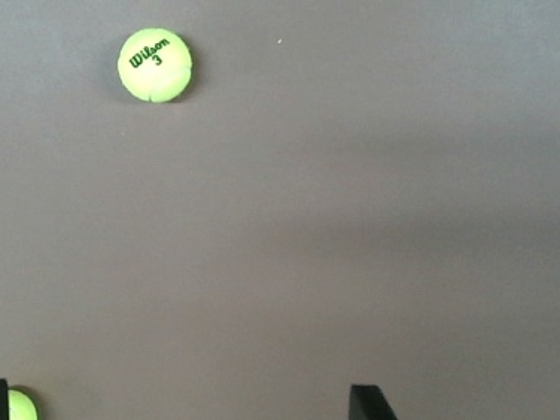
**Question:** Depth estimate for the ball near (154, 57), please.
**Answer:** 519 millimetres, roughly.

**Question:** Width across the ball near (154, 57), please.
**Answer:** I'd estimate 68 millimetres.

